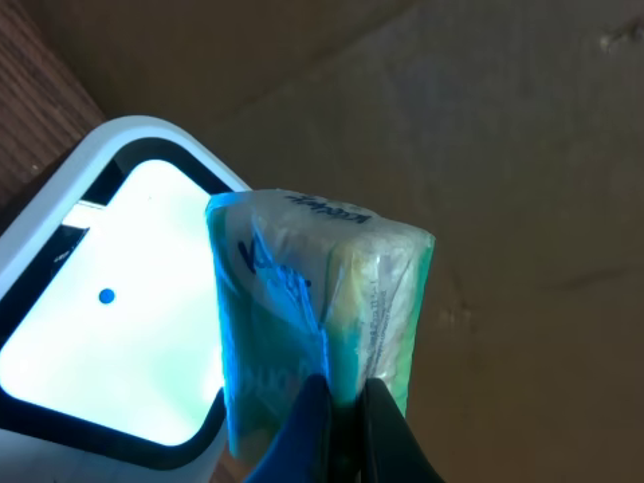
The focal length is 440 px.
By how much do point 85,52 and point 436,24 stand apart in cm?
17.3

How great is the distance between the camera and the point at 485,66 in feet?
0.55

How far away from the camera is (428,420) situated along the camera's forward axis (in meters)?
0.27

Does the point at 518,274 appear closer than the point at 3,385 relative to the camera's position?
No

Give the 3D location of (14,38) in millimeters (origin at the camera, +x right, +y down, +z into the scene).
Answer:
(-138, -92, 208)

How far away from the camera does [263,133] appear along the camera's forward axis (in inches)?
8.58

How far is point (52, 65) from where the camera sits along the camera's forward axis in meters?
0.22

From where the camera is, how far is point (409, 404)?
0.896 ft

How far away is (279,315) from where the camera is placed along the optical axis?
98 millimetres

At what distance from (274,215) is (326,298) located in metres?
0.02

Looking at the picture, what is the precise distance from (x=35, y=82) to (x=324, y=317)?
200 millimetres

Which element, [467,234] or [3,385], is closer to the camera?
[3,385]

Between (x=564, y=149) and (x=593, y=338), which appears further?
(x=593, y=338)

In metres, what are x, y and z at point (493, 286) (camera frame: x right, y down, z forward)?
(0.087, 0.023, 0.214)

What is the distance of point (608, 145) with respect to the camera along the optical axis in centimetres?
16.4

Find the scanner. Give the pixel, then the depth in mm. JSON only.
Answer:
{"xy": [110, 322], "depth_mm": 122}

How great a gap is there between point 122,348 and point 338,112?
0.13 metres

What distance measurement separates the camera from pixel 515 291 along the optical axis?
8.27 inches

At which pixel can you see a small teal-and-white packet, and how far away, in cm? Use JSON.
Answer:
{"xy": [317, 295], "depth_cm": 8.7}
